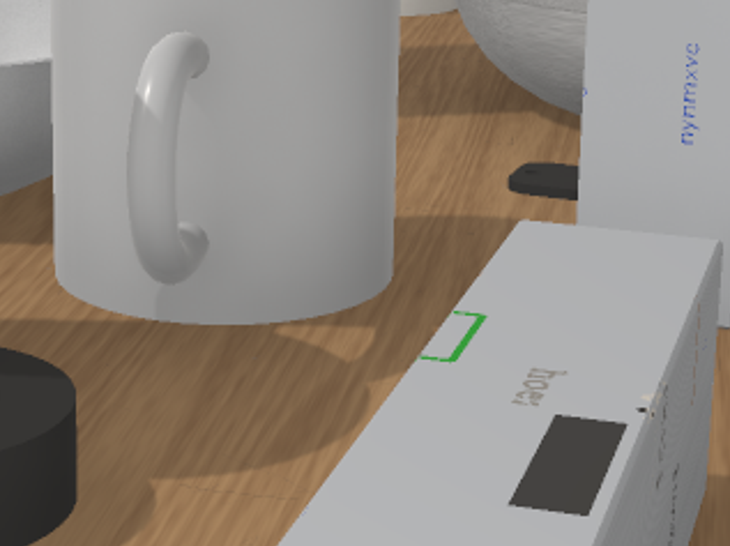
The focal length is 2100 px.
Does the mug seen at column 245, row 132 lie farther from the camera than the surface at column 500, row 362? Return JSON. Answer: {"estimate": true}
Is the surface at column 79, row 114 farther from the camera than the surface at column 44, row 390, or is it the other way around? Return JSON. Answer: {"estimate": "surface at column 79, row 114"}
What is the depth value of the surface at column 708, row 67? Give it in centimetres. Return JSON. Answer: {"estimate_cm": 45.5}
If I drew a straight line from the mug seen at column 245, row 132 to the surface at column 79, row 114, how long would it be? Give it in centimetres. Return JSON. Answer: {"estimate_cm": 4.0}
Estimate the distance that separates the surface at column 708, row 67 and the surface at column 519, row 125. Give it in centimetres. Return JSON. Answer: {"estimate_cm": 19.0}
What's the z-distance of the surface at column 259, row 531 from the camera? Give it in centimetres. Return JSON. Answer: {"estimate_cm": 36.6}
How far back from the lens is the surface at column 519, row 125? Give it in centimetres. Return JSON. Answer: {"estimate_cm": 64.3}
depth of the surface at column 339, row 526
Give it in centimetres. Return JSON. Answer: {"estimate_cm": 25.6}
